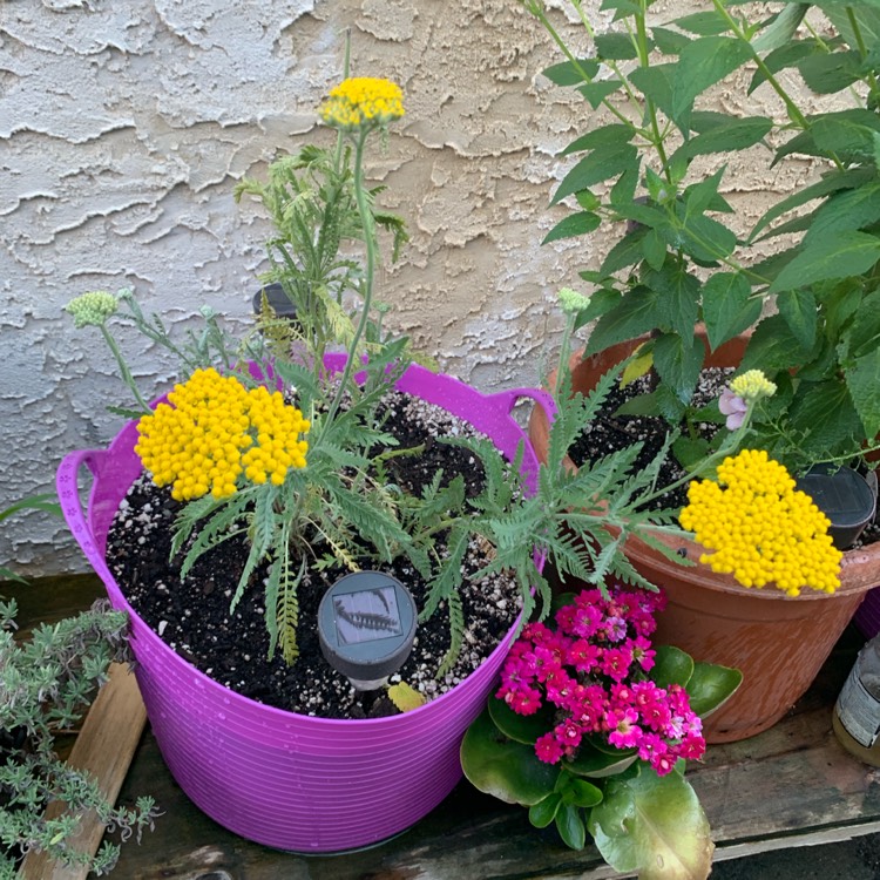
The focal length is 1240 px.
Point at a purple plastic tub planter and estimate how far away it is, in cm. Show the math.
Pixel: (276, 743)
Endpoints: (132, 422), (339, 848)
Size in the image = √((339 − 132)² + (848 − 422)²) = 474 px
Real size ≈ 36.1 cm
Depth = focal length × real size ÷ size in the image = 1240 × 36.1 ÷ 474 = 94.4 cm
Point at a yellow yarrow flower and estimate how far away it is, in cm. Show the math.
Pixel: (220, 437)
Endpoints: (135, 445), (308, 430)
Size in the image = √((308 − 135)² + (445 − 430)²) = 174 px
Real size ≈ 10.6 cm
Depth = focal length × real size ÷ size in the image = 1240 × 10.6 ÷ 174 = 75.5 cm
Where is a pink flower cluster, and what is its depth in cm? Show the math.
Pixel: (602, 681)
Endpoints: (525, 627), (701, 753)
Size in the image = √((701 − 525)² + (753 − 627)²) = 216 px
Real size ≈ 17.4 cm
Depth = focal length × real size ÷ size in the image = 1240 × 17.4 ÷ 216 = 99.9 cm
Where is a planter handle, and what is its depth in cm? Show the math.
Pixel: (76, 505)
Endpoints: (73, 452), (105, 583)
Size in the image = √((105 − 73)² + (583 − 452)²) = 135 px
Real size ≈ 10.0 cm
Depth = focal length × real size ÷ size in the image = 1240 × 10.0 ÷ 135 = 91.9 cm
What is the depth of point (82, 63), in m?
1.028
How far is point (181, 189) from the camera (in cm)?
112.0
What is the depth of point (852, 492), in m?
1.012
